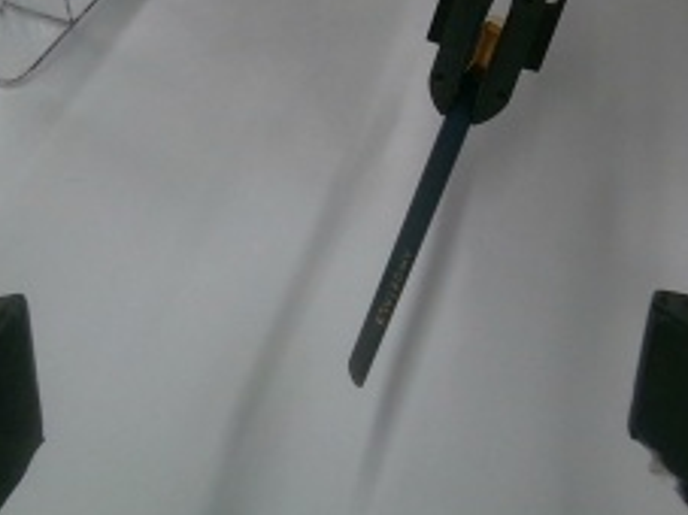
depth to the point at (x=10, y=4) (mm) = 231
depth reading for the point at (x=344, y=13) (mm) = 299
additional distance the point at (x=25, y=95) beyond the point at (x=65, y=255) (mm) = 39
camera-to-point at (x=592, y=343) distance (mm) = 218
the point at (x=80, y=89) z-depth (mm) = 253
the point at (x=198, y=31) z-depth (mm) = 281
